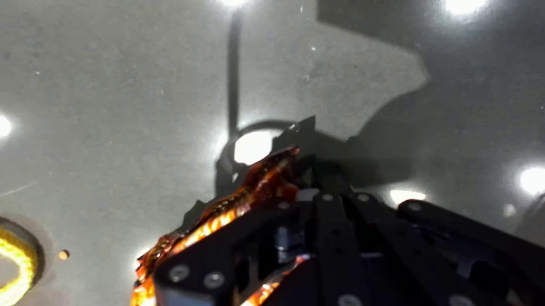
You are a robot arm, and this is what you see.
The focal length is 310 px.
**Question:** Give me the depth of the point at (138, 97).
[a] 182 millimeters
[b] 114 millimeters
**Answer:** [a] 182 millimeters

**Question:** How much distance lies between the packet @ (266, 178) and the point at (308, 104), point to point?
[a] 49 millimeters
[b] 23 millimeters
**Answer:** [a] 49 millimeters

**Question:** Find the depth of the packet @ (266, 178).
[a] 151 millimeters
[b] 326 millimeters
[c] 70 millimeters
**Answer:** [a] 151 millimeters

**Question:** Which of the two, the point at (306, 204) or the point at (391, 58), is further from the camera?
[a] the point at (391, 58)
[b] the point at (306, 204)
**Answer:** [a] the point at (391, 58)

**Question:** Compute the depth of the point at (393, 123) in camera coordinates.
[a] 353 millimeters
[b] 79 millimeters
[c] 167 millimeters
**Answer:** [c] 167 millimeters

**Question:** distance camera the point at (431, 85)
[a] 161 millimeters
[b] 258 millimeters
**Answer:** [a] 161 millimeters

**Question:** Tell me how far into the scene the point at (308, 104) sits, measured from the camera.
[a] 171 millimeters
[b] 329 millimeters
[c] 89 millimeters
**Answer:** [a] 171 millimeters

